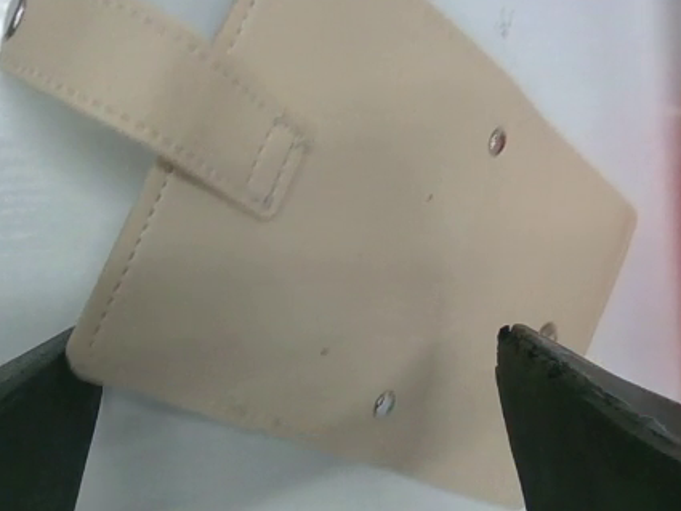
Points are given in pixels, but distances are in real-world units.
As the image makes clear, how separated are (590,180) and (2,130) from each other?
6.43 inches

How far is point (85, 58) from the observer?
0.378 feet

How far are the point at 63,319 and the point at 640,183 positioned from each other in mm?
186

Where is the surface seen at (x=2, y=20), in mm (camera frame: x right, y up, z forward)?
(-68, 48, 136)

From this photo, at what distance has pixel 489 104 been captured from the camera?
0.177m

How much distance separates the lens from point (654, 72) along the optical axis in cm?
23.3

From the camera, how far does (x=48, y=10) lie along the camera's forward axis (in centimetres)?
11.9

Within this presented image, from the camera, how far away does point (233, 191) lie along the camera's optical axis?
133 mm

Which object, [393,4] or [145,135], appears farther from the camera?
[393,4]

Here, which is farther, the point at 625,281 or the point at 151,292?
the point at 625,281

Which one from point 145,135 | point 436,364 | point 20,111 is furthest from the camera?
point 436,364

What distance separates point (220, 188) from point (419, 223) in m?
0.056

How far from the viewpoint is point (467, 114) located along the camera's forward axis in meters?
0.172

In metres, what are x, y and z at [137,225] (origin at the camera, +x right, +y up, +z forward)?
(-0.037, 0.006, 0.125)

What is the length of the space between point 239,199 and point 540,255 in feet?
0.341

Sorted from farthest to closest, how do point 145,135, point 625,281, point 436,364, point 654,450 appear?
point 625,281 > point 436,364 > point 145,135 > point 654,450

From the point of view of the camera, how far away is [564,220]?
0.208 metres

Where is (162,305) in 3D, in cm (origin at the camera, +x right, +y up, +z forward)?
(-3.4, -0.9, 13.0)

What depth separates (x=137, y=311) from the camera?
0.417 feet

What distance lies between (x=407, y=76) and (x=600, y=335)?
122 mm

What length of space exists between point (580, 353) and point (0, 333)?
6.76 inches

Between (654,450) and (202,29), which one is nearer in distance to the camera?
(654,450)

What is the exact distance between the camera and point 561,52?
212 mm
